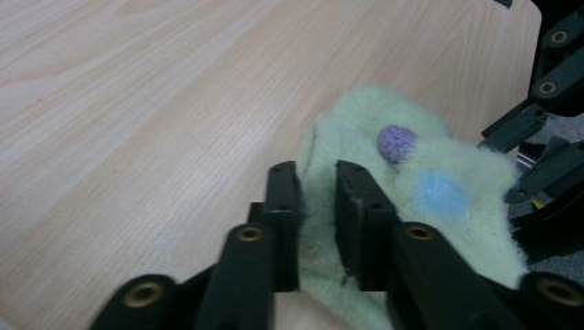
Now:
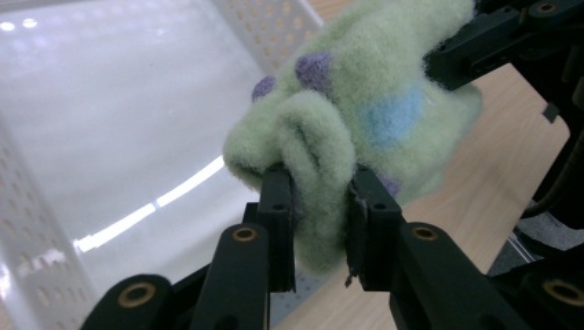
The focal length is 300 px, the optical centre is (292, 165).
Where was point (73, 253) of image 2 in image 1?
out of view
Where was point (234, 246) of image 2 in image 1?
on the gripper
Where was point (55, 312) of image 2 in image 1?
out of view
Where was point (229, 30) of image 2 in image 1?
out of view
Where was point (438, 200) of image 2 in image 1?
hidden
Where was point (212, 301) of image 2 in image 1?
on the gripper
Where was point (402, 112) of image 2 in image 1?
moved
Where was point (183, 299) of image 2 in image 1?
on the gripper
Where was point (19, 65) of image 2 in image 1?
out of view
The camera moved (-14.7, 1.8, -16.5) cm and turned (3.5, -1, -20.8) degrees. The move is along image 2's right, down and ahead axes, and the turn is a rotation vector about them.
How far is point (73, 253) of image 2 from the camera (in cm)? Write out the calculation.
In image 1: out of view, so can't triangulate
Depth by eye ≈ 17.3 cm
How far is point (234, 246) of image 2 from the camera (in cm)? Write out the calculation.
In image 1: it moves with the camera, so can't triangulate
Depth by eye ≈ 6.4 cm
